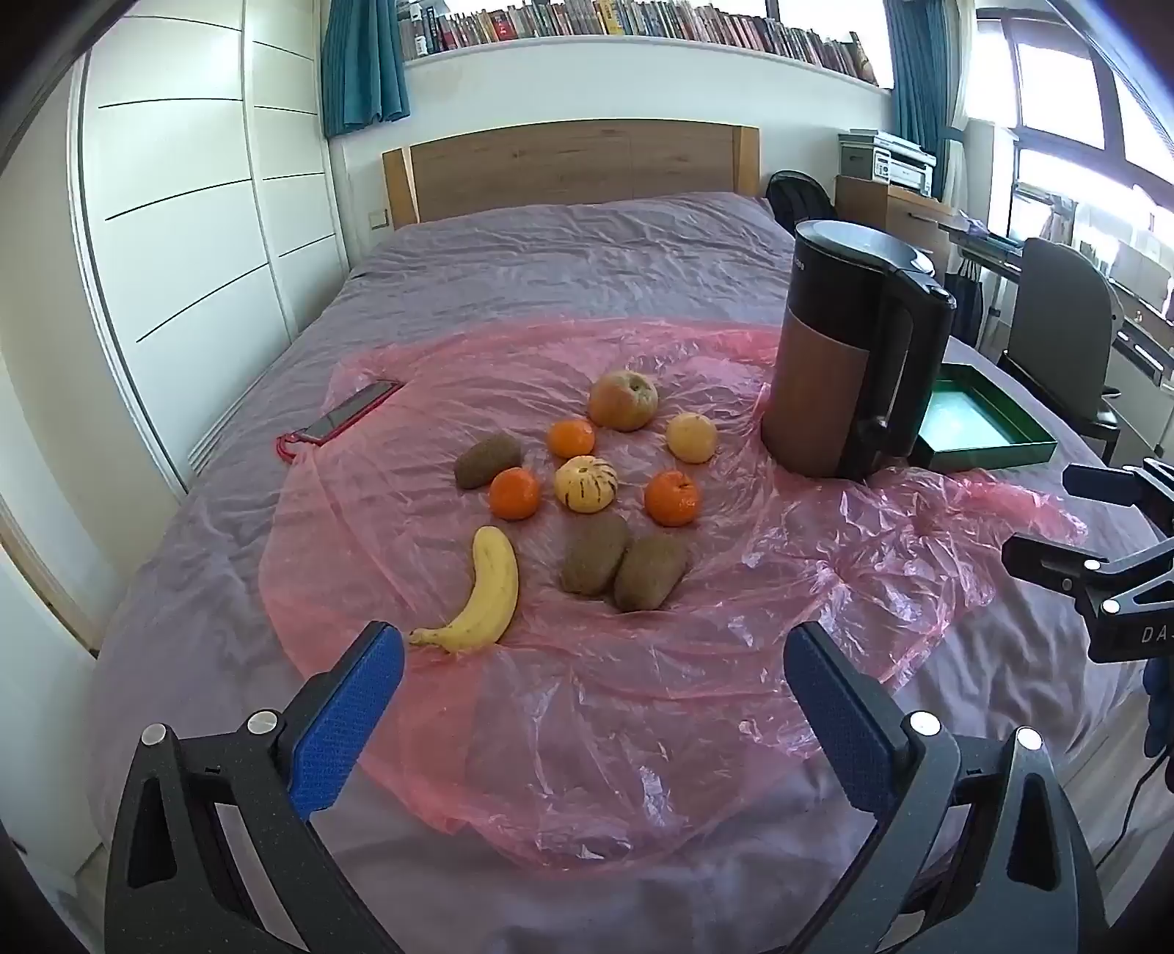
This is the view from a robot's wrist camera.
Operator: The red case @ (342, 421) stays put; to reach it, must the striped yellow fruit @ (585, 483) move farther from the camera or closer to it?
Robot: farther
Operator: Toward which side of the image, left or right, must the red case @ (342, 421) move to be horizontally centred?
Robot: right
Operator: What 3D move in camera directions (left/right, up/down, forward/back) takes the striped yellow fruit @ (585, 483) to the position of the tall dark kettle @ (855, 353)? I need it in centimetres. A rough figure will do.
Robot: right 22 cm; up 11 cm; back 6 cm
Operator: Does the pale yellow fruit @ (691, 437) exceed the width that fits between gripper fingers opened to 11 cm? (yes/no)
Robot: no
